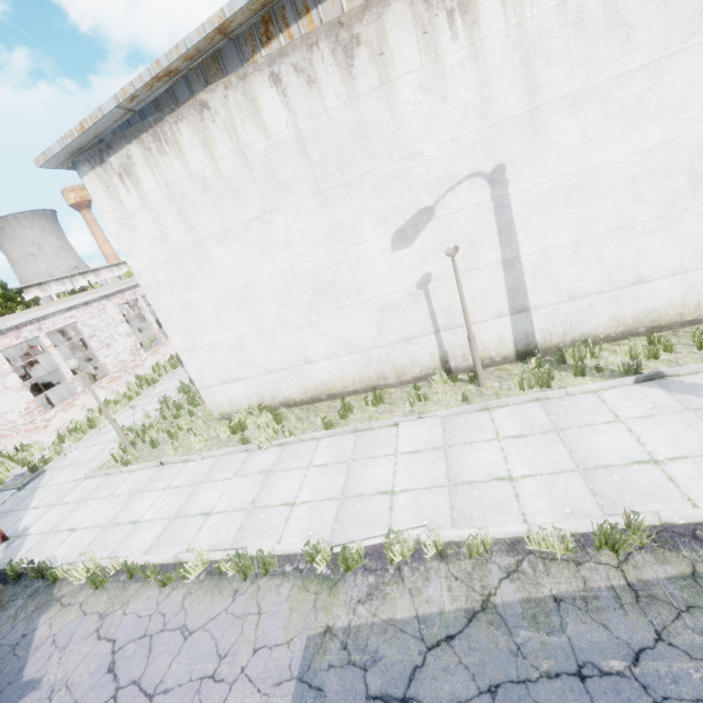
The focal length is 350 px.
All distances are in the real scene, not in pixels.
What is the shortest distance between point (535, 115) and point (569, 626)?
8.15m

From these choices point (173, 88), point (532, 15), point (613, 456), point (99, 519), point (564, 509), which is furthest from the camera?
point (99, 519)

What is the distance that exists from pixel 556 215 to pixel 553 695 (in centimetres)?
773

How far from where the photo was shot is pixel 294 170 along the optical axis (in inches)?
311

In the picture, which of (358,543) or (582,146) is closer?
(358,543)

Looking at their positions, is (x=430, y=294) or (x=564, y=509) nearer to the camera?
(x=564, y=509)

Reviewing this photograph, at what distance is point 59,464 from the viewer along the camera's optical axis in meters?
12.7

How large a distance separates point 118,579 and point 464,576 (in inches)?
248

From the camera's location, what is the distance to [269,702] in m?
4.03

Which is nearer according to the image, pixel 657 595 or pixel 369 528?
pixel 657 595

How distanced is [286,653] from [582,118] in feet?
32.8

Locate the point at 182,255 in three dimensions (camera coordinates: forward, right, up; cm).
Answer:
(921, -442, 252)

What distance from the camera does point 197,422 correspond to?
1208 centimetres

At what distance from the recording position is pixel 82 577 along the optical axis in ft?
22.8

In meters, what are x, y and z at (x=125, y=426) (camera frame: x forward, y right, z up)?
(14.05, -9.02, -3.01)

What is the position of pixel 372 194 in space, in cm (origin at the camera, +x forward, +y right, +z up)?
(784, 48, 349)

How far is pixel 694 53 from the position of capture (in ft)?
19.8

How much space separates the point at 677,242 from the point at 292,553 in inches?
377

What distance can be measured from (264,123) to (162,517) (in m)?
8.97

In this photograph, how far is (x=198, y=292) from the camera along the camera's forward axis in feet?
31.5

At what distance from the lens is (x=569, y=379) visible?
297 inches

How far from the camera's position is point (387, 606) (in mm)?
4555

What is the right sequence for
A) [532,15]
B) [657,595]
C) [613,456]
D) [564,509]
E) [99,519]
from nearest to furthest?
[657,595]
[564,509]
[613,456]
[532,15]
[99,519]
